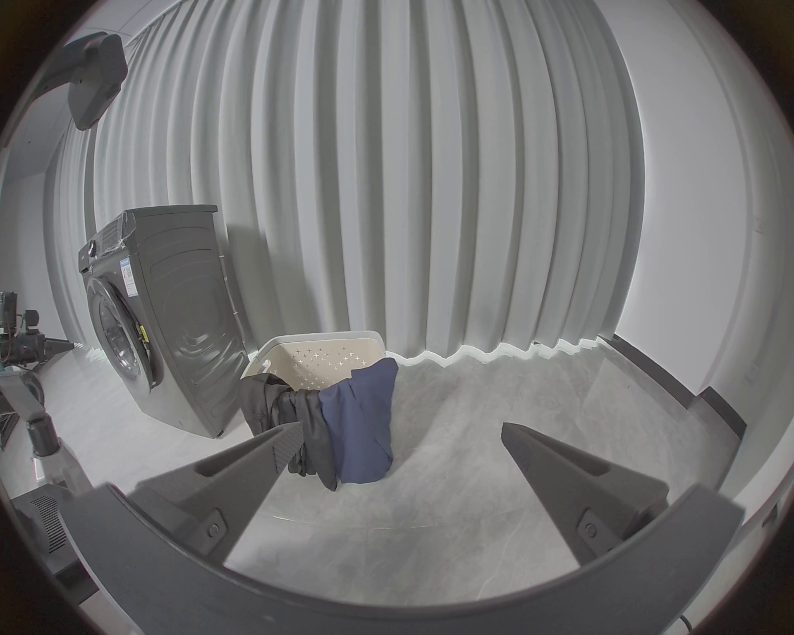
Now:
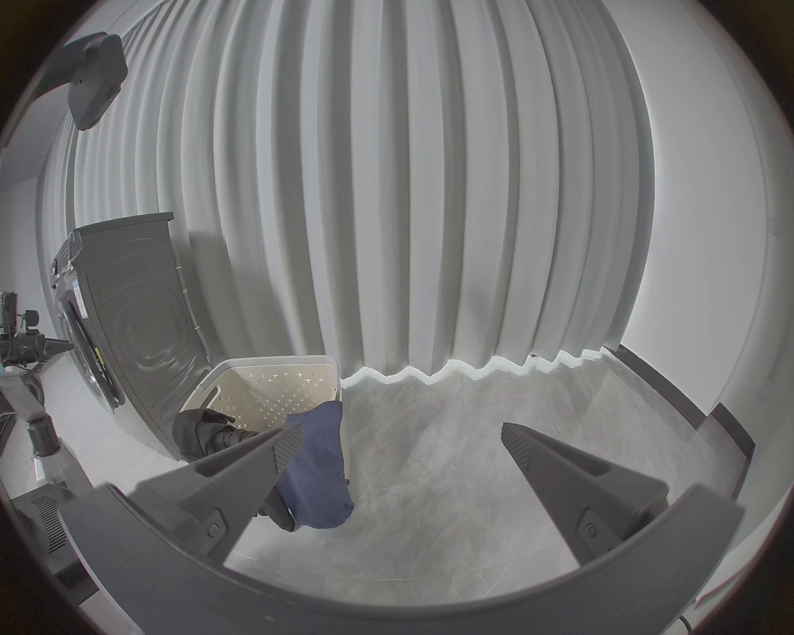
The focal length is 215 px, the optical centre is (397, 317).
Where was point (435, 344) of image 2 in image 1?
[451, 330]
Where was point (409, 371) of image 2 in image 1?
[426, 355]
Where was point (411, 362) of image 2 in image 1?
[428, 347]
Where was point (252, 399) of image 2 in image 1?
[295, 373]
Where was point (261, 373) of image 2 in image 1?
[308, 349]
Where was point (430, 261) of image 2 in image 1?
[448, 257]
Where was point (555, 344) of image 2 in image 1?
[555, 333]
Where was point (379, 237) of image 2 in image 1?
[407, 236]
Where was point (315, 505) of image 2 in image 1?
[365, 456]
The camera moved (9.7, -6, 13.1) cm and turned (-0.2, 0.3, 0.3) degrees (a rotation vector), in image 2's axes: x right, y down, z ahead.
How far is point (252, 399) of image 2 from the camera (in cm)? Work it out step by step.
Match in image 1: (295, 373)
Lens distortion: too large to triangulate
Estimated depth: about 58.0 cm
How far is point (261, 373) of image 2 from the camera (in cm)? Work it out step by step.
Match in image 1: (308, 349)
Lens distortion: too large to triangulate
Estimated depth: about 55.5 cm
